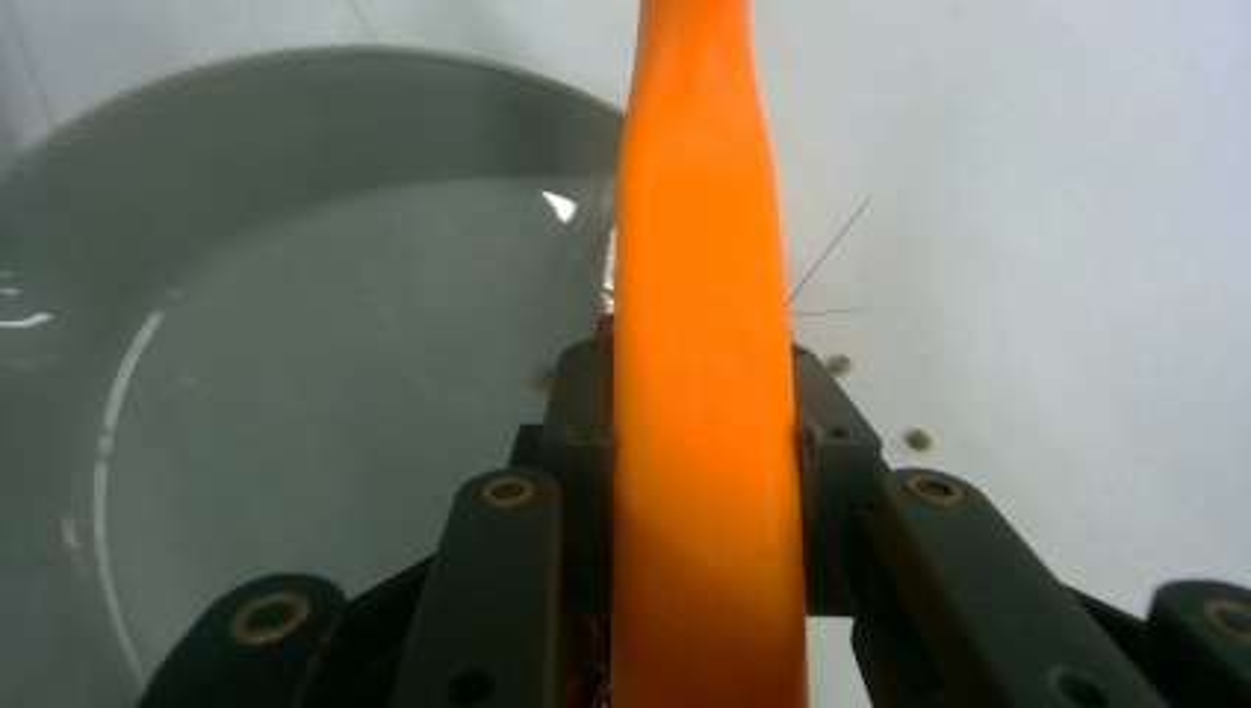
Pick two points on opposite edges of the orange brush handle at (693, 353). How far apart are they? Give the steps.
Physical span ≈ 2.2 cm
Opposite edges: (618, 353), (789, 353)
Apparent span = 789 − 618 = 171 px
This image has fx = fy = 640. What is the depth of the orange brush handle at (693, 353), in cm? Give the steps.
Depth = focal length × physical span / apparent span = 640 × 2.2 / 171 = 8.2 cm
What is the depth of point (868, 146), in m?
0.172
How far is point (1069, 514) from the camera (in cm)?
14.2
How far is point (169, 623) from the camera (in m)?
0.141
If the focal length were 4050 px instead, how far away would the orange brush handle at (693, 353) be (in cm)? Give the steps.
Depth = focal length × physical span / apparent span = 4050 × 2.2 / 171 = 52.1 cm
